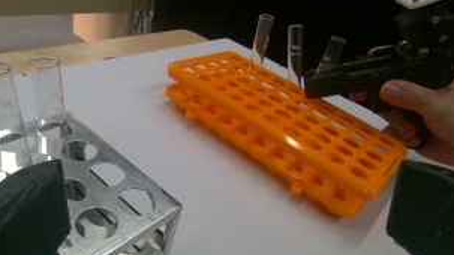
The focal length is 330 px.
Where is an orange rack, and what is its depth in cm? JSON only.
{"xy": [337, 159], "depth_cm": 28.8}
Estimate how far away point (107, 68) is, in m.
0.427
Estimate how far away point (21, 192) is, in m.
0.071
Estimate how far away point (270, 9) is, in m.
1.190
